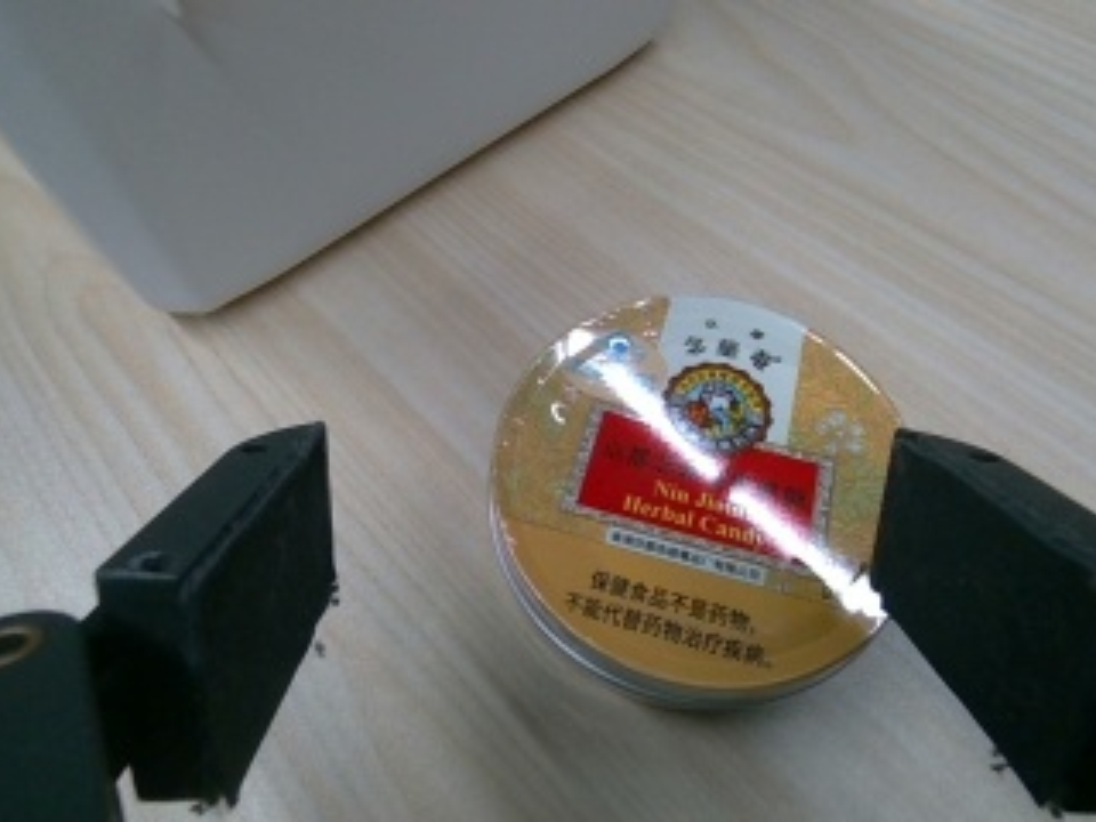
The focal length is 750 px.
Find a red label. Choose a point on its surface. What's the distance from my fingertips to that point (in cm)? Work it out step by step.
Where the fingertips would meet: pixel (588, 454), depth ≈ 11.2 cm
Red label: pixel (734, 501), depth ≈ 11.9 cm
Forward = object depth − fingertip depth = 11.9 − 11.2 = 0.7 cm
Right of the fingertips ≈ 2.4 cm
Down from the fingertips ≈ 0.8 cm
Straight-line distance = √(forward² + right² + down²) = √(0.7² + 2.4² + 0.8²) = 2.6 cm
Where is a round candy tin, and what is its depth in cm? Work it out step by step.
Location: (693, 436)
Opposite edges: (675, 703), (704, 299)
Span in pixels = √((704 − 675)² + (703 − 299)²) = 405 px
Actual span ≈ 7.0 cm
Distance = focal length × actual span / span in pixels = 750 × 7.0 / 405 = 13.0 cm
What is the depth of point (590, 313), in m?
0.17
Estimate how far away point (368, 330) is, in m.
0.17
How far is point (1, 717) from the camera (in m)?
0.05
